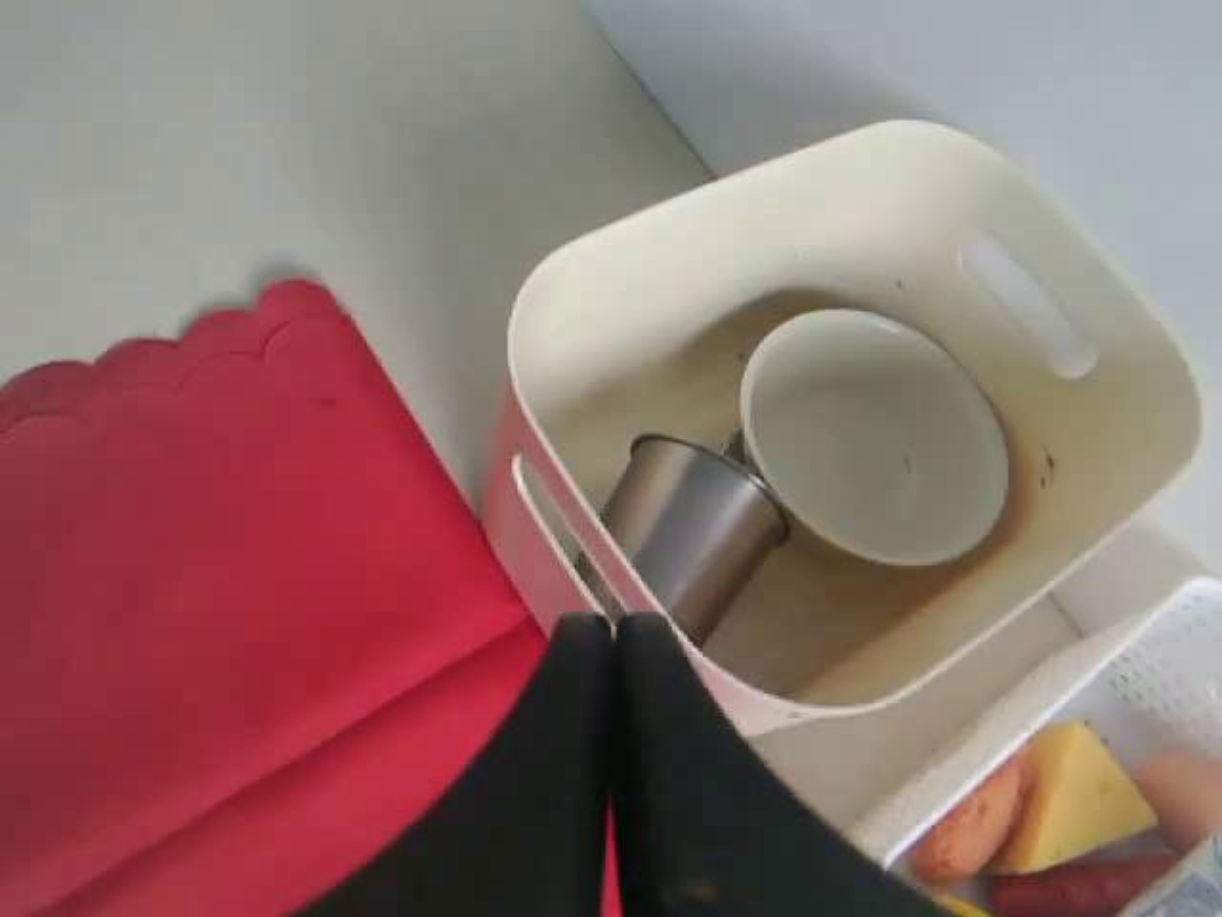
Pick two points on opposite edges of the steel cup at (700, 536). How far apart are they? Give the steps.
Real size: about 6.6 cm
Edges: (621, 477), (752, 576)
Size in the image = sqrt((752 - 621)^2 + (576 - 477)^2) = 164 px
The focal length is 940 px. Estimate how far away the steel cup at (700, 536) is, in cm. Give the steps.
Depth = focal length * real size / size in the image = 940 * 6.6 / 164 = 37.8 cm
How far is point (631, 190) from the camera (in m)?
0.51
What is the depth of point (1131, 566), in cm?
42.2
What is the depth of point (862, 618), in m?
0.41
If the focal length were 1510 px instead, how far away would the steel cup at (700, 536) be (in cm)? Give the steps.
Depth = focal length * real size / size in the image = 1510 * 6.6 / 164 = 60.8 cm
